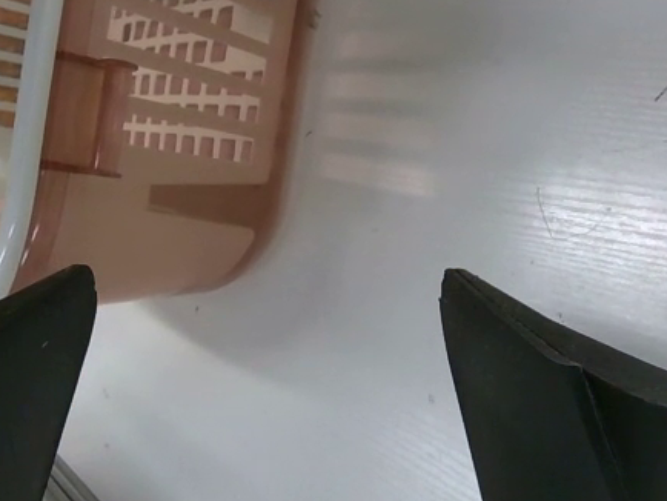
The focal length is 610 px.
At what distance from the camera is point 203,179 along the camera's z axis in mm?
303

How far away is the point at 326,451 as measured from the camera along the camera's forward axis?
329mm

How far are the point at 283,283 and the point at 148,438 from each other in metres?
0.181

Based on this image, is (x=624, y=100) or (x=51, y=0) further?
(x=624, y=100)

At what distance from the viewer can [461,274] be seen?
0.140 m

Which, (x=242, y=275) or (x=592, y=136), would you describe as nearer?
(x=592, y=136)

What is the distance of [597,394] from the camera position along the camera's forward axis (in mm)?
79

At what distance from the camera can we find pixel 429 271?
0.291m

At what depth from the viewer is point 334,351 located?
0.328 m

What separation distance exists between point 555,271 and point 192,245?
0.577ft

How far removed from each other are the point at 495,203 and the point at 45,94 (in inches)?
7.53

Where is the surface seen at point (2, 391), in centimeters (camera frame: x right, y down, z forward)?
(-5.6, 2.4, 10.0)

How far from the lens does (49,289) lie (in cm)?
12.0

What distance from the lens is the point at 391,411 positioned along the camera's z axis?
0.991ft

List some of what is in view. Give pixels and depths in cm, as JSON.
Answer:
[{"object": "table", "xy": [521, 69], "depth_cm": 26.4}]

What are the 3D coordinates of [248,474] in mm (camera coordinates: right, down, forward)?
(-52, 133, 368)

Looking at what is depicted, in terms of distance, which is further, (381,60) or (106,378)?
(106,378)

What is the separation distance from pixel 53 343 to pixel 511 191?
0.202 metres
